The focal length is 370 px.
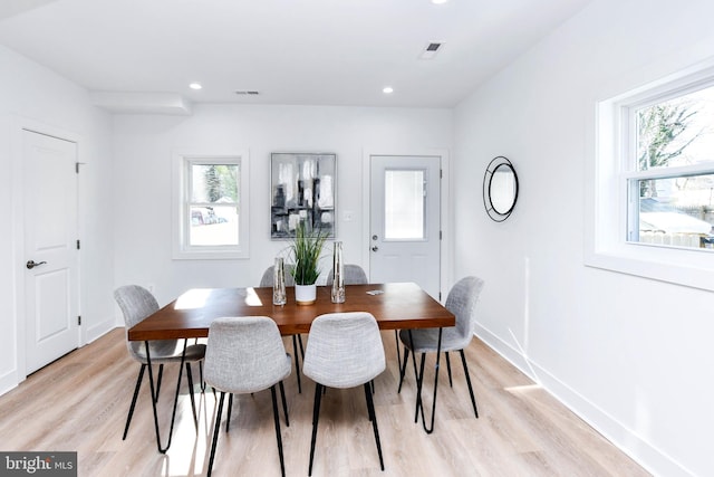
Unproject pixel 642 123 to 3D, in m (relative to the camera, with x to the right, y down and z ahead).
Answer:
(1.65, -0.66, 2.16)

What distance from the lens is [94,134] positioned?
154 inches

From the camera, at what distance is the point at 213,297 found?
2521 mm

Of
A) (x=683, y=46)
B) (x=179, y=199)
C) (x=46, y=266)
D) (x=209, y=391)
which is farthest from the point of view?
(x=179, y=199)

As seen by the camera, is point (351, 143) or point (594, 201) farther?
point (351, 143)

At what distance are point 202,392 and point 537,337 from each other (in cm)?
255

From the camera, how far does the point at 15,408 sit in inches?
99.4

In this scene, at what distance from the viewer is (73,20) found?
248 cm

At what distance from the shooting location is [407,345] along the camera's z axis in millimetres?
2408

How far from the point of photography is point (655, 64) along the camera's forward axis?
1.86m

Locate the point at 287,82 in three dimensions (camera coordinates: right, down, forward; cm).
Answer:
(-67, -151, 362)

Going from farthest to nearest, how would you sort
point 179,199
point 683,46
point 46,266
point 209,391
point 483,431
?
1. point 179,199
2. point 46,266
3. point 209,391
4. point 483,431
5. point 683,46

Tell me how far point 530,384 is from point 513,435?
30.7 inches

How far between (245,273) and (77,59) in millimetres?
2516

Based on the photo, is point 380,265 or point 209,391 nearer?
point 209,391

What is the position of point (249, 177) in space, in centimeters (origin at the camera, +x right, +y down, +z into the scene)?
(-125, -71, 435)

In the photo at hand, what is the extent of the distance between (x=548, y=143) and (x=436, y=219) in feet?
6.39

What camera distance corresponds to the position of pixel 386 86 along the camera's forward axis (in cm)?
376

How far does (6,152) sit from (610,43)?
4.21m

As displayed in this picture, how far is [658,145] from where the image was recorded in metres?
2.06

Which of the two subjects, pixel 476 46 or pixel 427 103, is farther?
pixel 427 103

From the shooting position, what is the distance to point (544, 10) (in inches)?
93.3

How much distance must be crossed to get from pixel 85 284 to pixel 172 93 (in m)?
2.15
